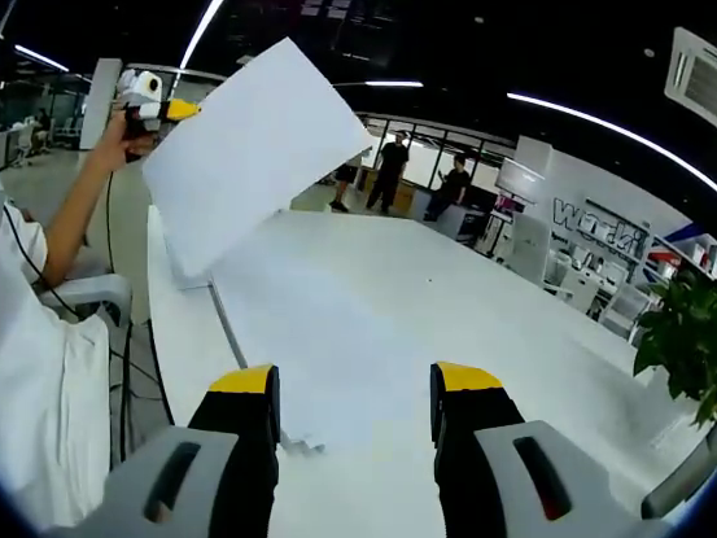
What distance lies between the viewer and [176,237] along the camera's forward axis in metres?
0.32

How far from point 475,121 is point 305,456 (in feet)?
19.93

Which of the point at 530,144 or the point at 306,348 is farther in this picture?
the point at 530,144

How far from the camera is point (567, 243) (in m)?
3.72

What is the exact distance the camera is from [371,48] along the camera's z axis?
1.975 ft

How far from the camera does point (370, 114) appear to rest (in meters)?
4.92

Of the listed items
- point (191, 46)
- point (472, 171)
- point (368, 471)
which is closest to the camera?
point (368, 471)

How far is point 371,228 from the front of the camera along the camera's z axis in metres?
1.00

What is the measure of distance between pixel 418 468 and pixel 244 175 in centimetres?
38.2

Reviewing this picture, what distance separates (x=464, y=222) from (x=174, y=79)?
650.8 cm

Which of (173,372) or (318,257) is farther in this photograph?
(318,257)

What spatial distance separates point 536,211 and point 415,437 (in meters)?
5.24

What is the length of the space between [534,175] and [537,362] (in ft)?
9.89

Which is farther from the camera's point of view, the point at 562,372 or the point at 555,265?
the point at 555,265

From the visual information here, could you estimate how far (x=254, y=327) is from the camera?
33.2 centimetres

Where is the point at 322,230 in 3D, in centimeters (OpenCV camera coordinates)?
(-10.7, -11.5, 79.5)

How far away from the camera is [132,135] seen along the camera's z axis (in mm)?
287

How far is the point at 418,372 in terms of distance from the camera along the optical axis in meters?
0.34

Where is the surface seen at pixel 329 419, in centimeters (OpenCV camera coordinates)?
(-2.7, 15.0, 24.1)

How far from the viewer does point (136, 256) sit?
1514 mm

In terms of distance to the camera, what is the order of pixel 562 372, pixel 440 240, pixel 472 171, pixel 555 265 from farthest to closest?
pixel 472 171, pixel 555 265, pixel 440 240, pixel 562 372

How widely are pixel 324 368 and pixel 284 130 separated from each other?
29.6 centimetres

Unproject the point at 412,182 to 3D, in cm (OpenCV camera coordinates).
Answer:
(113.1, -178.2, 535.1)
